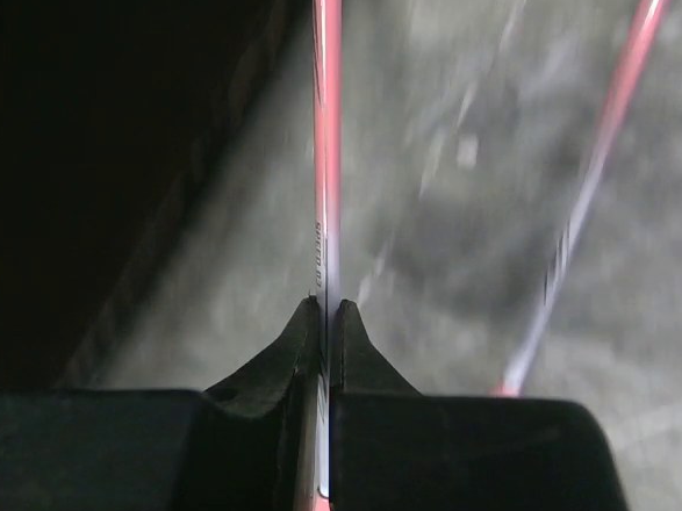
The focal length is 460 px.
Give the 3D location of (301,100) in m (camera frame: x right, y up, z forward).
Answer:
(-0.014, 0.055, 0.162)

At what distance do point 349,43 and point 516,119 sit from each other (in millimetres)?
61

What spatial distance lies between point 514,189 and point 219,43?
0.116m

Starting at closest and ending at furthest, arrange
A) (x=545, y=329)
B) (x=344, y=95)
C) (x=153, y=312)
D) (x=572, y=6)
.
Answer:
(x=572, y=6) < (x=344, y=95) < (x=545, y=329) < (x=153, y=312)

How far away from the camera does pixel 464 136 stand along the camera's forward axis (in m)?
0.156

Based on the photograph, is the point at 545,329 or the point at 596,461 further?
the point at 545,329

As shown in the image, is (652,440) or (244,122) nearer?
(244,122)

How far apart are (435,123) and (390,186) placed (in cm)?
2.7

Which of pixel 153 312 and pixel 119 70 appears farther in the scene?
pixel 153 312

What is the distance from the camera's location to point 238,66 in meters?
0.162

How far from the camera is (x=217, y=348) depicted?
0.221 metres

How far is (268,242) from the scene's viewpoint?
190mm

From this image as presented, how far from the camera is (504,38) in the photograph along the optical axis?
14.0 centimetres

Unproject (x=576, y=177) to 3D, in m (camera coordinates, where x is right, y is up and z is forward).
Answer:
(0.080, 0.027, 0.153)

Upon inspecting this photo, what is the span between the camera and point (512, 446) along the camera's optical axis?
0.031 meters

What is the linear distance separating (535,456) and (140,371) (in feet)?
0.807

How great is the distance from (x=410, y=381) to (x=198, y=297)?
0.104m

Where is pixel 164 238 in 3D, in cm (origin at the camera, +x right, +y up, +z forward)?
(-7.7, 0.7, 20.1)

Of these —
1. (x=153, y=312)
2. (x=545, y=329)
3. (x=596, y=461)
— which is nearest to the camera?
(x=596, y=461)

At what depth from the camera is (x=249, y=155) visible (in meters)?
0.175

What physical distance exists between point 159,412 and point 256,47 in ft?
0.496

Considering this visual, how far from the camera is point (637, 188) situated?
15.0 centimetres

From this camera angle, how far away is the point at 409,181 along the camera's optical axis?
166 millimetres
